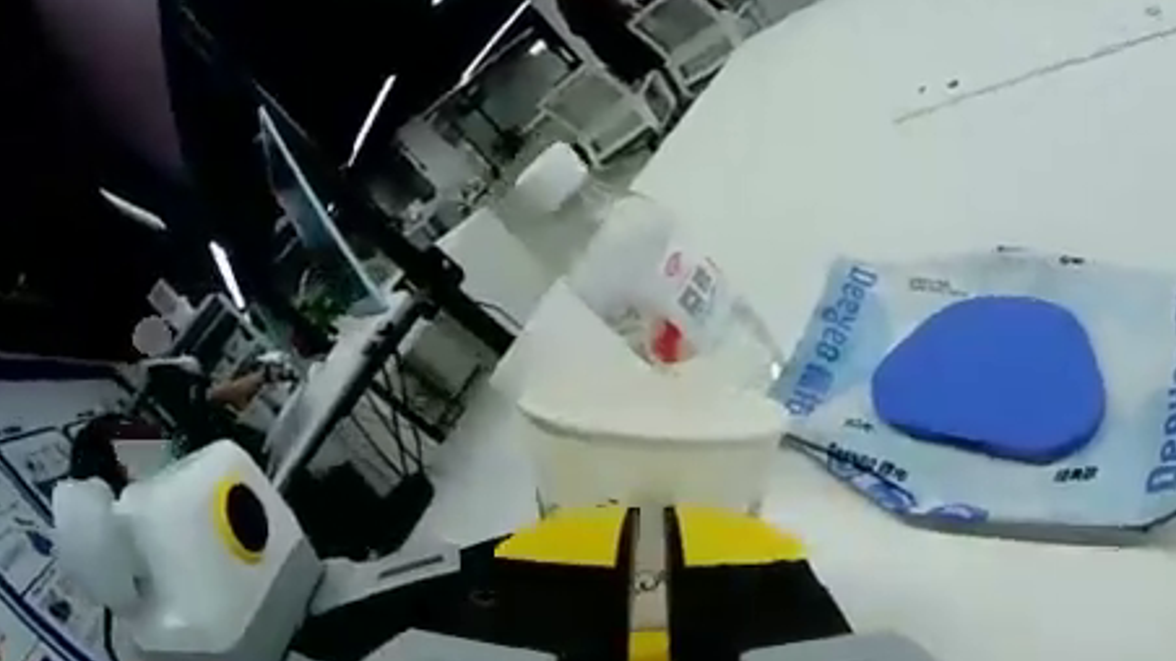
The width across the bottle works out to 0.054m.
Along the camera's viewing axis, the bottle is 0.244m out.
The z-distance from the camera to the blue tissue pack at (935,477) is 0.184m.
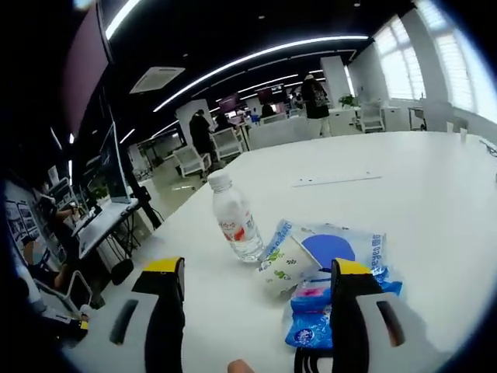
Along the camera's viewing axis, the cup at (283,270) is 0.188m out.
The z-distance from the camera to the bottle is 0.244m.
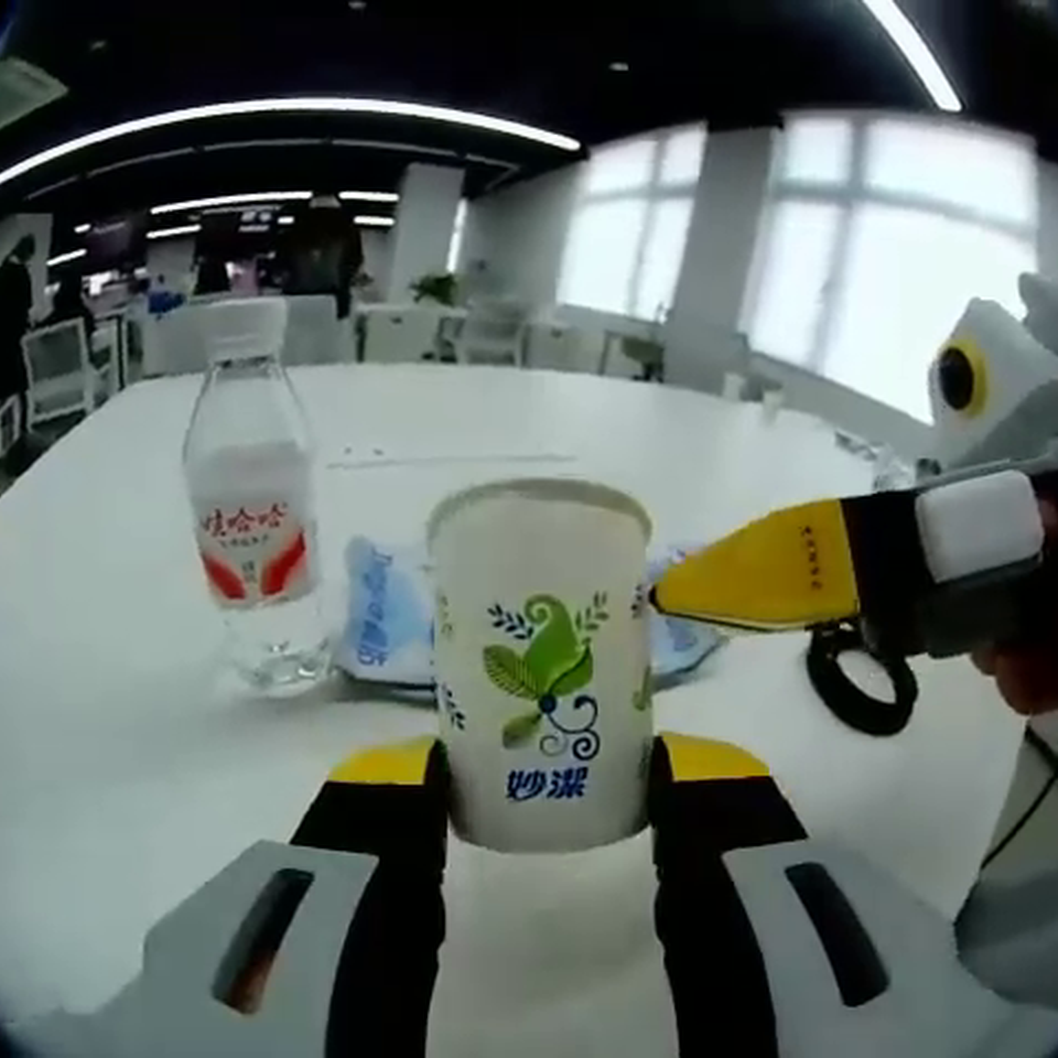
Along the camera's viewing axis, the paper cup at (538,556) is 0.094m out.
The z-distance from the camera to the blue tissue packet at (386,640) is 0.238m.
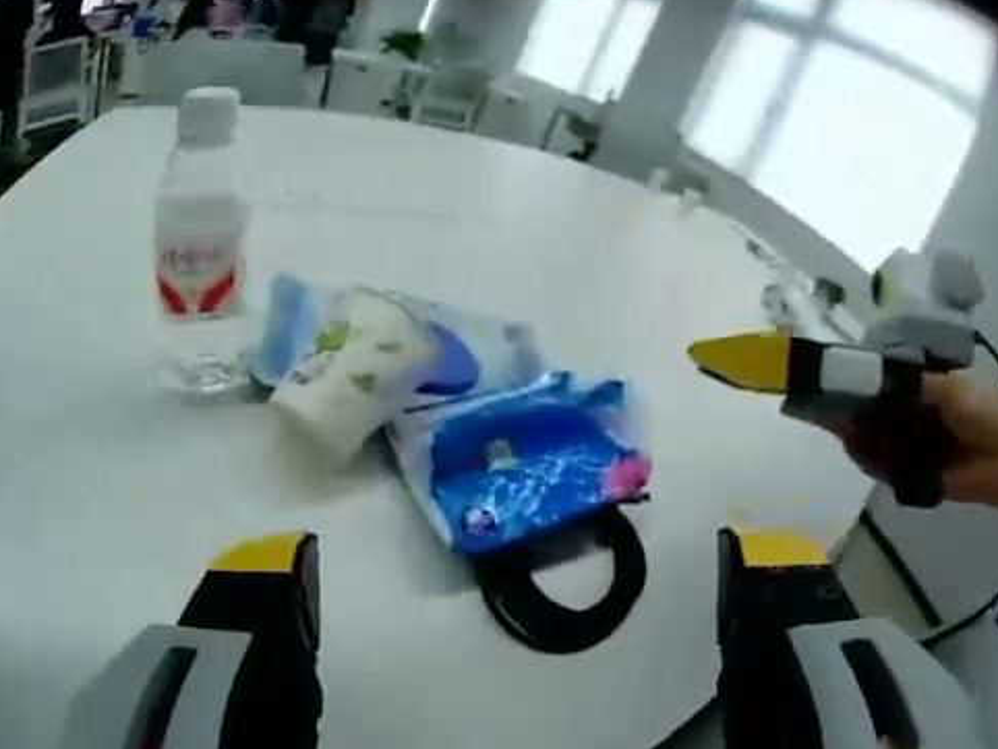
Along the camera's viewing axis, the bottle is 0.168m out.
The z-distance from the camera to the paper cup at (375,348) is 0.219m.
